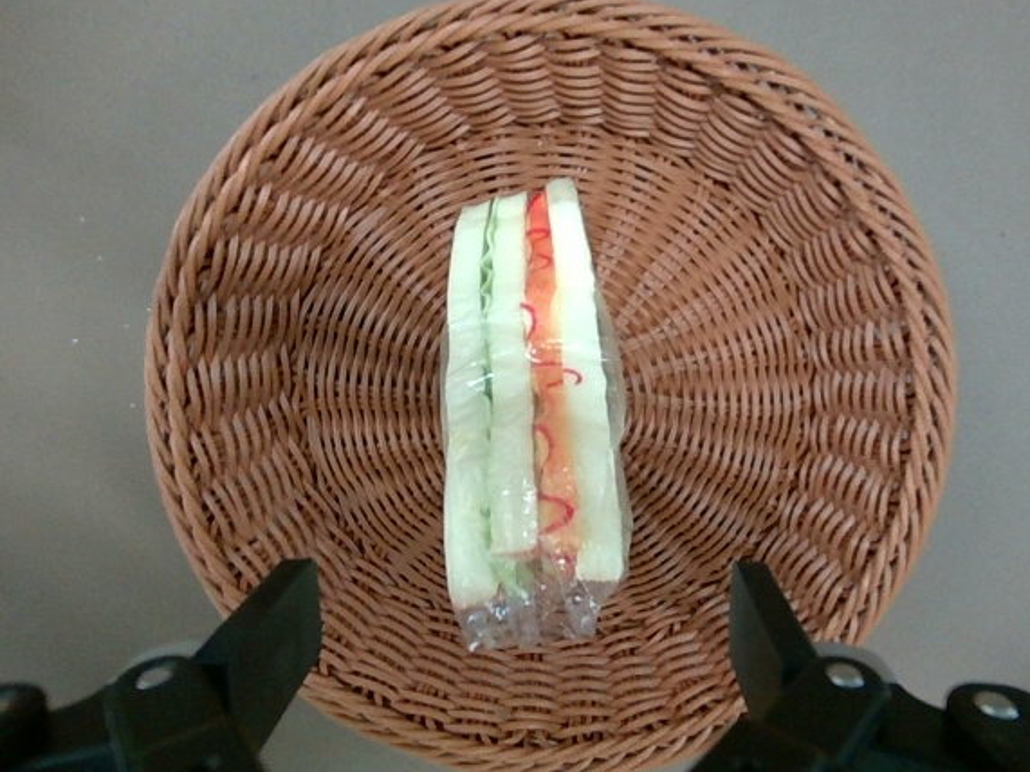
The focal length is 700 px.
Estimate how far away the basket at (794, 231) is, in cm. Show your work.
Physical span ≈ 29.0 cm
Edges: (217, 606), (874, 155)
Span in the image = √((874 - 217)² + (606 - 155)²) = 797 px
Depth = focal length · physical span / span in the image = 700 · 29.0 / 797 = 25.5 cm
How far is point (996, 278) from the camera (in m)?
0.300
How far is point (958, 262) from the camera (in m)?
0.299
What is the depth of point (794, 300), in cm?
28.9
